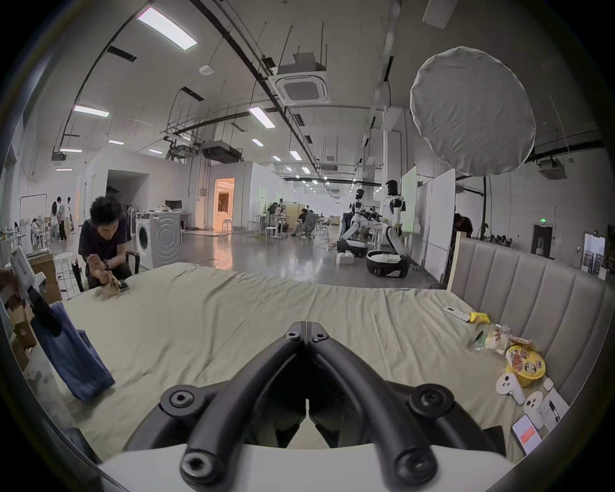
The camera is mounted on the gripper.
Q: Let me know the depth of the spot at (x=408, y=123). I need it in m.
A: 4.82
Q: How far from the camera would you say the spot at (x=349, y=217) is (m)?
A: 4.58
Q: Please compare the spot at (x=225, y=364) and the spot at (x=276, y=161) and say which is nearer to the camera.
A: spot at (x=225, y=364)
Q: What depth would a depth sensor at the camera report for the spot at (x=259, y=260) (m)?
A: 3.48
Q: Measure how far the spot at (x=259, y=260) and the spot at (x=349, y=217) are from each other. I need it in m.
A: 2.52
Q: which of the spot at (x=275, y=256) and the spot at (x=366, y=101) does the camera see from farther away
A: spot at (x=366, y=101)
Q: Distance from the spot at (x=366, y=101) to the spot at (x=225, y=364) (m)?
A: 6.88
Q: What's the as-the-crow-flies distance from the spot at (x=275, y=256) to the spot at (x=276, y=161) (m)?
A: 5.41
